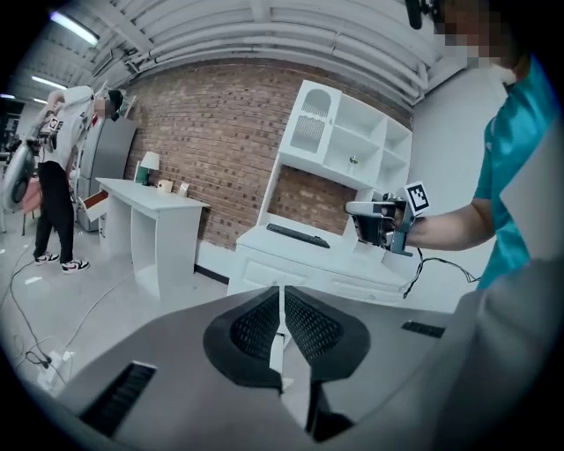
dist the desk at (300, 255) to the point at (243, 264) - 25.4 centimetres
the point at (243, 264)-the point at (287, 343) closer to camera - the point at (243, 264)
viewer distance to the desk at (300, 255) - 59.2 centimetres
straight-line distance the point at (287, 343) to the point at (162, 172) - 199.6 centimetres
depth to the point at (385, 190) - 100.4 centimetres
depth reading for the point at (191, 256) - 113.3 centimetres
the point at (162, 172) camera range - 115.5 centimetres
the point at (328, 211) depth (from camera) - 116.3 centimetres
